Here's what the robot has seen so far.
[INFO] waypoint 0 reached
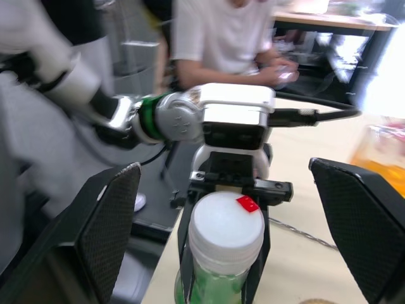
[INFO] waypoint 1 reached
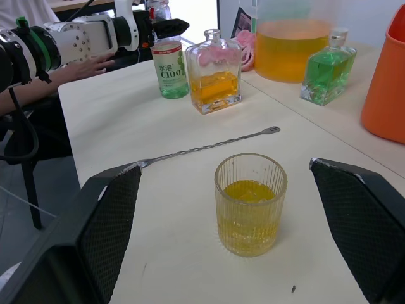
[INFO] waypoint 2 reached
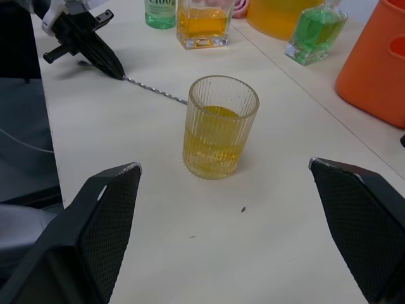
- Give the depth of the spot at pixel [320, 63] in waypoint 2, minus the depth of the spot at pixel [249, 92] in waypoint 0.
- 36 cm
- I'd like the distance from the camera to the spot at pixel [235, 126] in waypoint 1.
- about 45 cm
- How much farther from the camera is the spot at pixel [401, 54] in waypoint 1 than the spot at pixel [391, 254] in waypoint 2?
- 26 cm
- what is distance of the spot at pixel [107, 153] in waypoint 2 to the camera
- about 29 cm
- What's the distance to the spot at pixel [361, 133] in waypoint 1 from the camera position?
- about 41 cm
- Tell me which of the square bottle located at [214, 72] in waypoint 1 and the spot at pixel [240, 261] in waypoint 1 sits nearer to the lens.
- the spot at pixel [240, 261] in waypoint 1
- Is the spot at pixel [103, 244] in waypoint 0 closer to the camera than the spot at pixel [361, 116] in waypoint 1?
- yes
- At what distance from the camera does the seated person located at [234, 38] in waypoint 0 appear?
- about 98 cm
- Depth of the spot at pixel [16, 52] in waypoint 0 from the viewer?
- about 24 cm
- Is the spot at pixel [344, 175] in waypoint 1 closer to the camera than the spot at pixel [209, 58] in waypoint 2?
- yes
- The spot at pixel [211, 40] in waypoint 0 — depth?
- about 95 cm
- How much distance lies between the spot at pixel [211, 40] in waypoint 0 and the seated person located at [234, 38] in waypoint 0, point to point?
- about 10 cm
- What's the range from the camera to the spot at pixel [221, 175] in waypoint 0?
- about 19 cm
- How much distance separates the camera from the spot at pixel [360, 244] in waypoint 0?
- about 7 cm
